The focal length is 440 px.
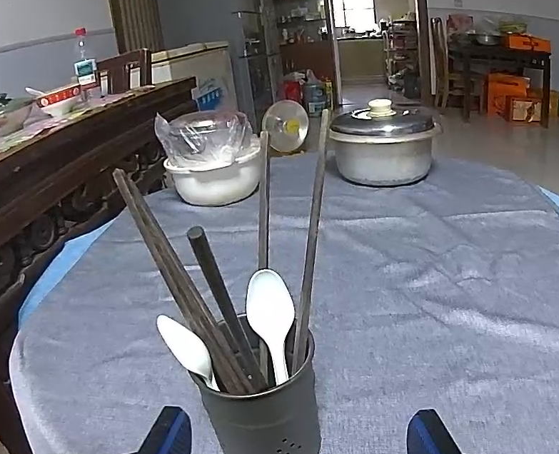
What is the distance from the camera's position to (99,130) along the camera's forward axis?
800mm

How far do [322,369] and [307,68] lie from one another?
15.601 feet

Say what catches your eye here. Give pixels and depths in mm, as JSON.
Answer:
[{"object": "lidded metal pot", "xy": [383, 145], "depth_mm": 723}, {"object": "white bowl", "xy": [212, 180], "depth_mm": 743}, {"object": "dark grey metal holder", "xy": [261, 424], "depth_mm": 244}]

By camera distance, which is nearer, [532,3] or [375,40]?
[532,3]

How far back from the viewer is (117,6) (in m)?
2.531

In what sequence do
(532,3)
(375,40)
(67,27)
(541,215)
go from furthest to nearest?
(375,40) → (532,3) → (67,27) → (541,215)

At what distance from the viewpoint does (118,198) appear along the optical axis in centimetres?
86.6

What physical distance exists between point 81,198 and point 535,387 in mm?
760

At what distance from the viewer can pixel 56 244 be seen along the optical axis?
0.682 m

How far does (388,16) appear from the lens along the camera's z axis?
4590 mm

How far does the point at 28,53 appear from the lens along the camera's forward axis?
70.09 inches

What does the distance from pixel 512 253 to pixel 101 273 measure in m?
0.572

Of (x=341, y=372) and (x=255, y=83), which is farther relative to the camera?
(x=255, y=83)

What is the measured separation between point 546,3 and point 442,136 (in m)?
2.517

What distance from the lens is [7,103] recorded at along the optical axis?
90.3cm

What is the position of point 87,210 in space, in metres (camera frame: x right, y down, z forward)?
(-0.360, -0.040, 0.774)

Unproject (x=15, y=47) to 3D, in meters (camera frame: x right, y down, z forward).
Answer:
(-1.236, -0.904, 1.687)

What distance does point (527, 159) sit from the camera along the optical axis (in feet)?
9.011
